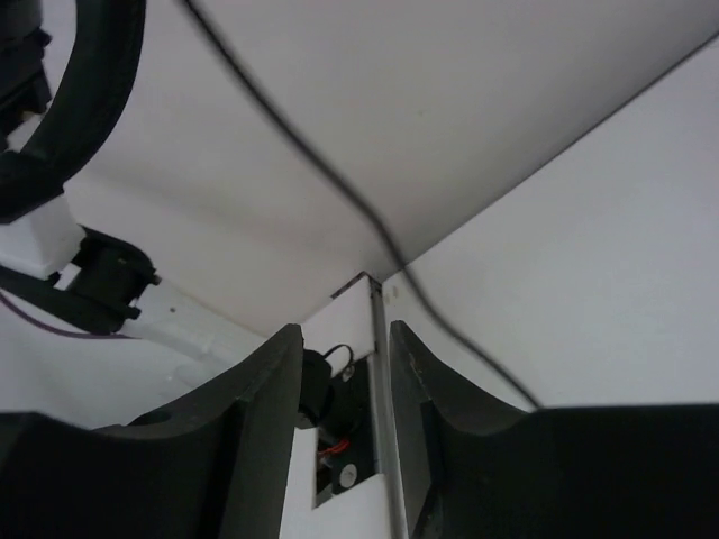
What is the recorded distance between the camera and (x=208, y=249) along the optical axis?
0.827m

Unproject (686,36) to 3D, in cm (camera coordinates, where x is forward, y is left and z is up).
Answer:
(64.3, -47.6, 34.6)

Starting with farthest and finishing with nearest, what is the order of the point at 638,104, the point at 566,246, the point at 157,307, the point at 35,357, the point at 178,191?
the point at 35,357 → the point at 178,191 → the point at 638,104 → the point at 566,246 → the point at 157,307

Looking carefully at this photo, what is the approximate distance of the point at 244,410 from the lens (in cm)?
7.7

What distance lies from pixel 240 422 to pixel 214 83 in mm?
683

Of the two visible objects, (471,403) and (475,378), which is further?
(475,378)

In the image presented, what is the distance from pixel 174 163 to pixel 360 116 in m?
0.311

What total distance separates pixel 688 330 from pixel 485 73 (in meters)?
0.458

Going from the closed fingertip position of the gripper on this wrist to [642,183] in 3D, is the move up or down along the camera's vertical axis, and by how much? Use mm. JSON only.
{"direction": "up", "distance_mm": 124}

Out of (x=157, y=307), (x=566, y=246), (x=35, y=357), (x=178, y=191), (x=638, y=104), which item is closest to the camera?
(x=157, y=307)

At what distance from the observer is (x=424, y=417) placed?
71 mm

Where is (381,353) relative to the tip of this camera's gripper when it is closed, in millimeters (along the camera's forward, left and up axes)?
(542, -36, -106)

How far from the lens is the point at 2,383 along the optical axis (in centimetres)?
103.9

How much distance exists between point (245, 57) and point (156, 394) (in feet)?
2.746

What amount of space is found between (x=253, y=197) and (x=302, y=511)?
1.631 feet

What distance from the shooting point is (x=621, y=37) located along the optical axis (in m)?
0.640

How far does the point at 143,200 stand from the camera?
2.487ft

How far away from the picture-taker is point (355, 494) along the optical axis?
1.802 ft

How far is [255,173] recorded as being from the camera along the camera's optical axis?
741 mm

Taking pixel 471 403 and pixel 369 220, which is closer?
pixel 471 403

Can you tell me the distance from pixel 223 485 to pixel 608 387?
0.431m

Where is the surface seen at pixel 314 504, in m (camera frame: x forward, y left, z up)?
(0.593, 0.064, -0.312)

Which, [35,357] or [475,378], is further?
[35,357]

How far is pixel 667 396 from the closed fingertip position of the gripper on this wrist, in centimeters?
35.1

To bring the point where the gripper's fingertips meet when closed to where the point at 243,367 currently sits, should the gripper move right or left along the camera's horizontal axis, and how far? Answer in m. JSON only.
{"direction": "left", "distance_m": 0.022}

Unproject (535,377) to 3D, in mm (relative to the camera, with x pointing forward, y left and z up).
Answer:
(469, -184, -111)

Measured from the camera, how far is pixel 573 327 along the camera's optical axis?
1.541 feet
